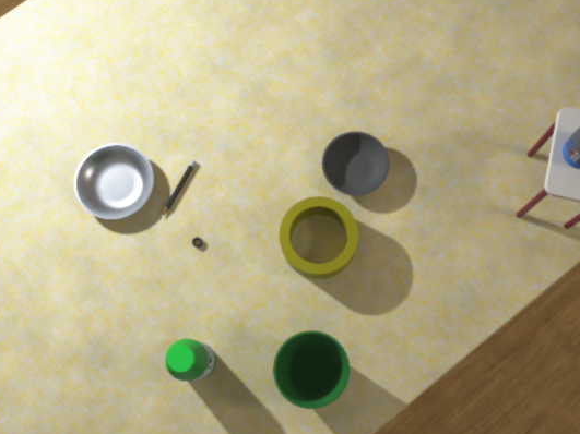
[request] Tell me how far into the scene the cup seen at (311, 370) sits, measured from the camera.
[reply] 928 mm.
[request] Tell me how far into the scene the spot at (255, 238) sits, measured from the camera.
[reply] 976 mm.
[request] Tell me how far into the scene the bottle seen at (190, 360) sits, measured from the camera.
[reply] 837 mm.
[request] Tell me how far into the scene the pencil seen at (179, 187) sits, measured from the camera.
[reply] 990 mm.
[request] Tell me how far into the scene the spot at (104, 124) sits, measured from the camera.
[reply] 1024 mm.
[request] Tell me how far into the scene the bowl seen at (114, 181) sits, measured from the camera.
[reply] 1000 mm.
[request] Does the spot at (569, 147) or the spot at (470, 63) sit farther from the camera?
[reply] The spot at (470, 63).
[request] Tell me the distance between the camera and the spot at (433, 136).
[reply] 996 mm.
